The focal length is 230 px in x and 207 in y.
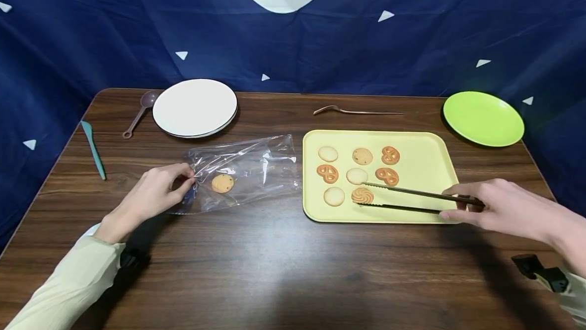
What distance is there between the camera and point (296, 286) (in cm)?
38.3

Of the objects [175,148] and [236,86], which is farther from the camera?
[236,86]

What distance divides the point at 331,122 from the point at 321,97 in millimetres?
90

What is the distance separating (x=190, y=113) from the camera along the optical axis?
50.2cm

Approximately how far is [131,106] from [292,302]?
1.886ft

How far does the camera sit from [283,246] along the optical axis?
1.345 feet

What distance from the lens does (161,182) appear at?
0.361m

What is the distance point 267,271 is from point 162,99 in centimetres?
44.9

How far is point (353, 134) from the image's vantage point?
0.520m

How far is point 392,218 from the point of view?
0.436 m

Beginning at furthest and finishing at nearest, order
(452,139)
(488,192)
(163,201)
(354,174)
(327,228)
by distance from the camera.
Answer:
(452,139) > (354,174) > (327,228) > (163,201) > (488,192)

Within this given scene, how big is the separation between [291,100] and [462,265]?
501mm

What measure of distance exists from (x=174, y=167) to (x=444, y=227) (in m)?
0.493

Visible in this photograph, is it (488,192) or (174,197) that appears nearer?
(488,192)

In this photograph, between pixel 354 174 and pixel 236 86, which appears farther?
pixel 236 86

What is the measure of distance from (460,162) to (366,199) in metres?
0.235

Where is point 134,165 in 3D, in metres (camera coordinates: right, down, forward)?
(-0.322, 0.002, 0.479)

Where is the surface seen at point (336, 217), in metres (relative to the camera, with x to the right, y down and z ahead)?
(0.082, 0.109, 0.436)

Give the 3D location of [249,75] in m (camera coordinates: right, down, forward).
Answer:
(-0.102, -0.230, 0.541)

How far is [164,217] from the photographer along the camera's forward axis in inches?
16.95

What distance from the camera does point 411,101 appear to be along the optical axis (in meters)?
0.591

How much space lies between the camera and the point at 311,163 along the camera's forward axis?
0.482 meters

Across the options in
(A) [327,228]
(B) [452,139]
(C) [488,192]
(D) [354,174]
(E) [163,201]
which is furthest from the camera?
(B) [452,139]
